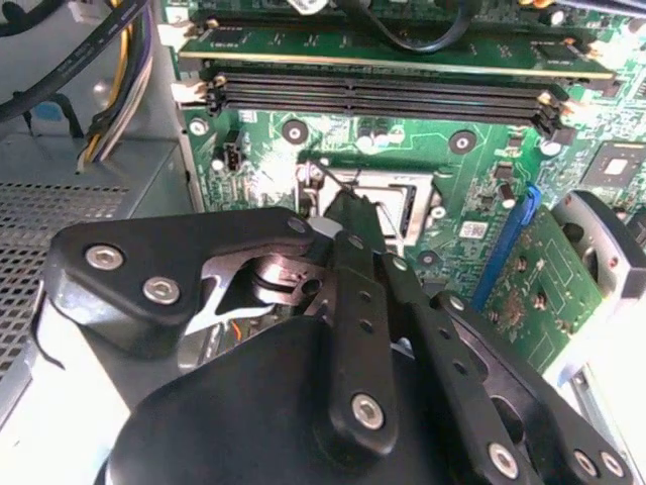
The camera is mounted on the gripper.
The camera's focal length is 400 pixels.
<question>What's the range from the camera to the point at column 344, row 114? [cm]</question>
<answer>16.9 centimeters</answer>
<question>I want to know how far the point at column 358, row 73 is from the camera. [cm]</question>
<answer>16.2 centimeters</answer>
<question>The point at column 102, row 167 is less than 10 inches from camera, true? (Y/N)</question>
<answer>Y</answer>
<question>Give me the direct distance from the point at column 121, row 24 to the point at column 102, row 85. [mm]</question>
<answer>48 millimeters</answer>
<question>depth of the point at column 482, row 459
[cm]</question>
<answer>6.2 centimeters</answer>
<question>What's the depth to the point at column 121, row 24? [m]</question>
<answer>0.141 meters</answer>
